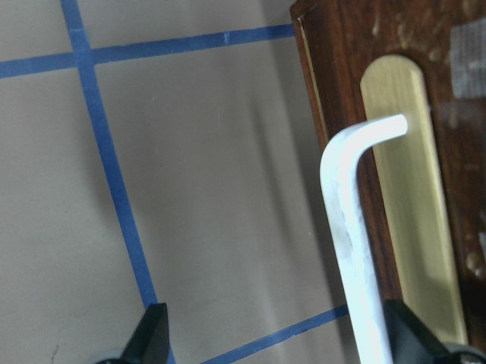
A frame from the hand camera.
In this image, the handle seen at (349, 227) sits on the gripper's right.
